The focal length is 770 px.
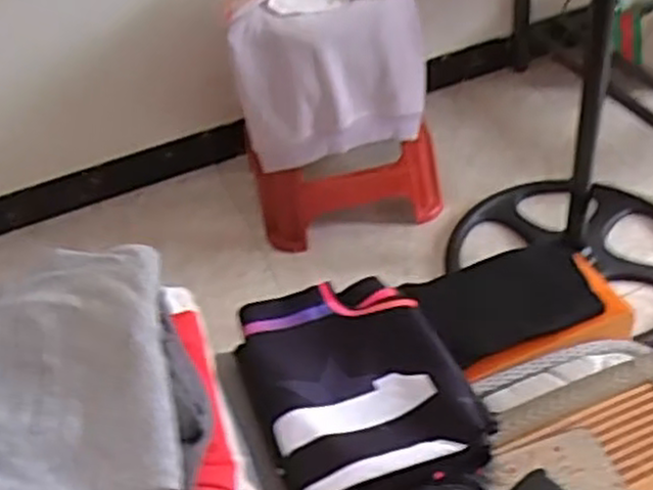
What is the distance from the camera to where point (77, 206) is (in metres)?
1.86

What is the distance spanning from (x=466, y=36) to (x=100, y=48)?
922 mm

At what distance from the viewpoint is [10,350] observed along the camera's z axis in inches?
18.90

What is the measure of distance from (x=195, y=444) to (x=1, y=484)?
0.11 meters

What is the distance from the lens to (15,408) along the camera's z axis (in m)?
0.46

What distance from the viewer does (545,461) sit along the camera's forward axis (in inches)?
24.34

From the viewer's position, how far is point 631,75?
1.79 meters

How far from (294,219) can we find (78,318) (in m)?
1.16

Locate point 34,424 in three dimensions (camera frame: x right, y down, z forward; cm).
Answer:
(-16.6, 10.2, 44.6)

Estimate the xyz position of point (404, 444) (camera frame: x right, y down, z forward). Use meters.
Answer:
(0.059, 0.152, 0.587)

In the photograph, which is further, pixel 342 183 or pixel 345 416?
pixel 342 183

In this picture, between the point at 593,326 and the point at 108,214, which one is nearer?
the point at 593,326

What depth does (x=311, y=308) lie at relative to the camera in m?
0.72

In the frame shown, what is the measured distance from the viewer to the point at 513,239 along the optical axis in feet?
5.13

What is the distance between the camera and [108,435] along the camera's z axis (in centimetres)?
43.5

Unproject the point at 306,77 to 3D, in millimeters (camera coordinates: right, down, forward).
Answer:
(-37, -308, 1433)

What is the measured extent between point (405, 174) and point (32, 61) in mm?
923

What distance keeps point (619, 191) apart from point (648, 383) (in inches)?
40.68

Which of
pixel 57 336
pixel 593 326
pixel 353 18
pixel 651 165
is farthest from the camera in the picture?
pixel 651 165

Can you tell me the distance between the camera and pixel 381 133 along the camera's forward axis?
153.5 centimetres

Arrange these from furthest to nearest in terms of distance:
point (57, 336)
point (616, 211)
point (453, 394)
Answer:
1. point (616, 211)
2. point (453, 394)
3. point (57, 336)

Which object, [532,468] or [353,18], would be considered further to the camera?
[353,18]
